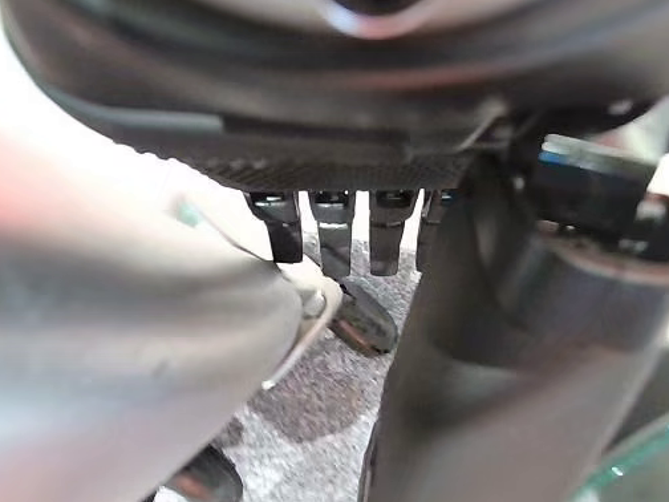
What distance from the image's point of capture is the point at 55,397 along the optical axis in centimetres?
8.5

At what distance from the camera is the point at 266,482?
56.1cm

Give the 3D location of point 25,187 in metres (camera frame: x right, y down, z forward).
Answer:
(-0.075, -0.015, 0.106)

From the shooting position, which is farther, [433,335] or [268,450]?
[268,450]

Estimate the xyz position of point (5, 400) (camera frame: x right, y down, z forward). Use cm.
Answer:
(-6.1, 2.8, 7.7)

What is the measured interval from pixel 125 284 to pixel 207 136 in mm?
62

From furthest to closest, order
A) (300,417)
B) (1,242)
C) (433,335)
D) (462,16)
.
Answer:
(300,417) → (1,242) → (433,335) → (462,16)

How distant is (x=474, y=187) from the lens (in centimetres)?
6.1

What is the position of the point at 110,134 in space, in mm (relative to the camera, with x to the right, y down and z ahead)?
(-33, -17, 64)

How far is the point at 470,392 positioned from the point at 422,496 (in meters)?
0.033

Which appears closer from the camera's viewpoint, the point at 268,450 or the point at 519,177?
the point at 519,177

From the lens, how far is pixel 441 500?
0.253 ft

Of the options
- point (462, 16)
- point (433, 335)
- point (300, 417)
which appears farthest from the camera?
point (300, 417)

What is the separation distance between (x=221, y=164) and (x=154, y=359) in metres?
0.061

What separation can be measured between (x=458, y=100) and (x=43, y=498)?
0.107 m

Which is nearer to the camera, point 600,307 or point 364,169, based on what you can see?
point 600,307

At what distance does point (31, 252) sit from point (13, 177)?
2.6 cm

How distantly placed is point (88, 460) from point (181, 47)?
0.090 meters

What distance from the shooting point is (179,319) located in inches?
4.67

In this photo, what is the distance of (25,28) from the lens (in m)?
0.052

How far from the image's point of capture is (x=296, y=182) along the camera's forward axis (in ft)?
0.282

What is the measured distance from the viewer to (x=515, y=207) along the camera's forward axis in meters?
0.053

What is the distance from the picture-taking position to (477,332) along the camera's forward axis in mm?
59
